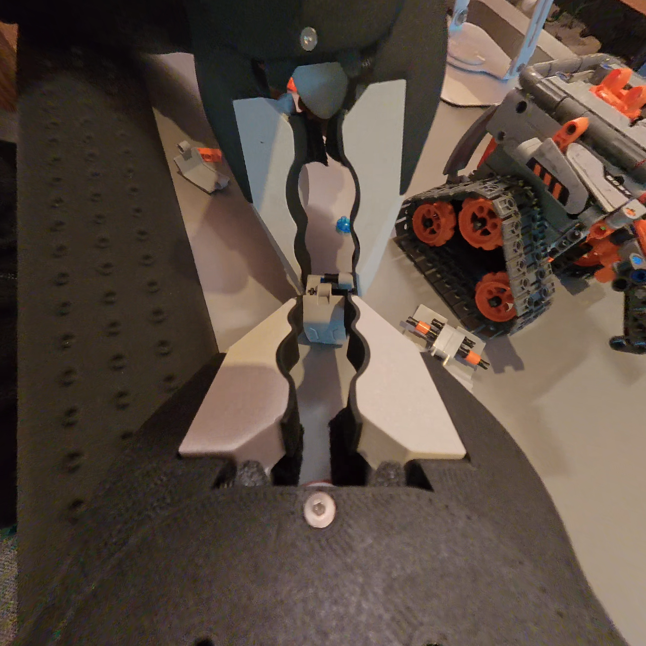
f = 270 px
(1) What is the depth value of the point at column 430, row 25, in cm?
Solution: around 9.1 cm
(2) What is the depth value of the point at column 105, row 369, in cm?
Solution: around 14.7 cm
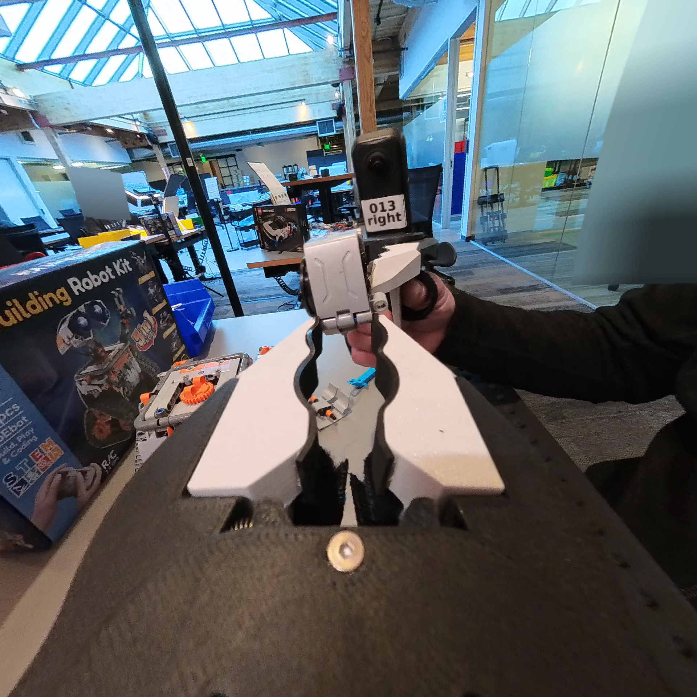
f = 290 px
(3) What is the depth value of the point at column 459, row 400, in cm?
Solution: around 8.4 cm
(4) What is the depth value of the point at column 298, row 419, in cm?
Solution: around 7.9 cm
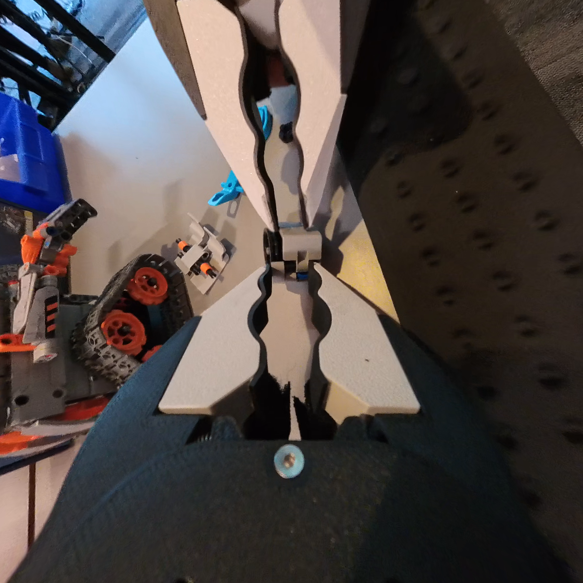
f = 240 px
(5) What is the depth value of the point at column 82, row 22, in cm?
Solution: around 239.3 cm
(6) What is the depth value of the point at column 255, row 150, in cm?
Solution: around 12.2 cm
